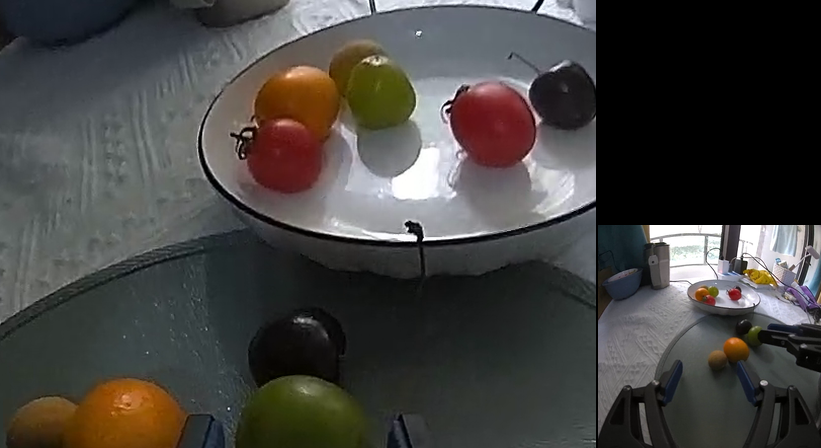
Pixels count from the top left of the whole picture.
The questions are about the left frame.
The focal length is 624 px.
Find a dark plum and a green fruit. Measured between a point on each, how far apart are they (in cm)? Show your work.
Dark plum: pixel (298, 343), depth ≈ 16.1 cm
Green fruit: pixel (302, 443), depth ≈ 14.1 cm
Offset across the image ≈ 2.1 cm
Depth offset = 16.1 − 14.1 = 2.0 cm
Distance = √(offset across the image² + depth offset²) = √(2.1² + 2.0²) = 2.9 cm
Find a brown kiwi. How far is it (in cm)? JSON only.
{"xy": [38, 435], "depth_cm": 16.1}
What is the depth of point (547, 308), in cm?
18.2
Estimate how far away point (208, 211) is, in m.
0.255
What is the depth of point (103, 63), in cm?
39.1
